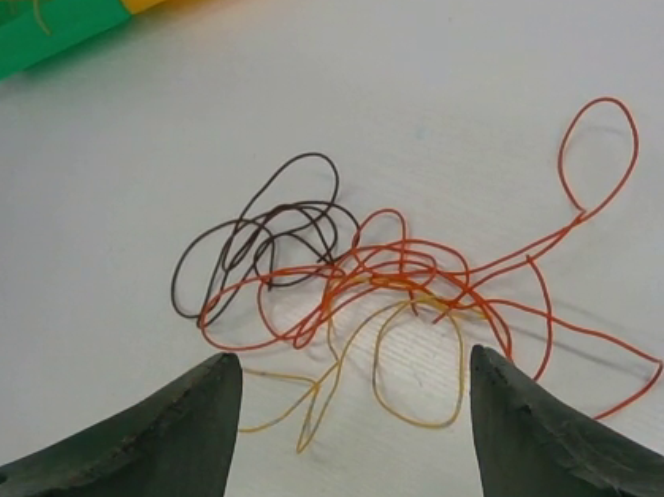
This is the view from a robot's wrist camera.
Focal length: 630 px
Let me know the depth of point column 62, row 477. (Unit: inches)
3.0 in
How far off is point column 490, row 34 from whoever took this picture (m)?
0.368 m
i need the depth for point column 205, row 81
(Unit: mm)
425 mm
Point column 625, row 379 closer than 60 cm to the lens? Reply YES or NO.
YES
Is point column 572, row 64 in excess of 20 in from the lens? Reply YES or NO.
NO
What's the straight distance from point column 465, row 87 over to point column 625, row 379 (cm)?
18.4 cm
